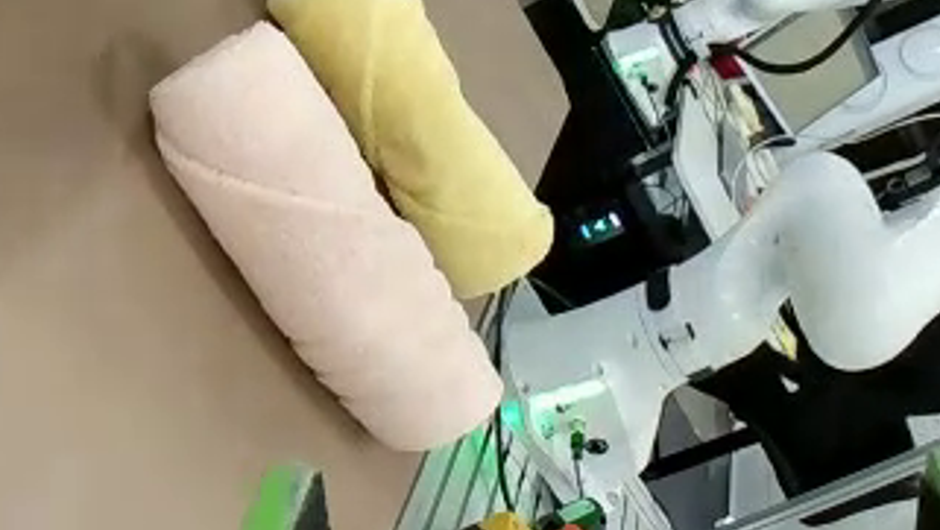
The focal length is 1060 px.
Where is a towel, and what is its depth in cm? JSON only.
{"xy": [256, 144], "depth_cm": 43.3}
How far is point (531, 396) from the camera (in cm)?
101.2
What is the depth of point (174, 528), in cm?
36.3
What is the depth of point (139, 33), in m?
0.474
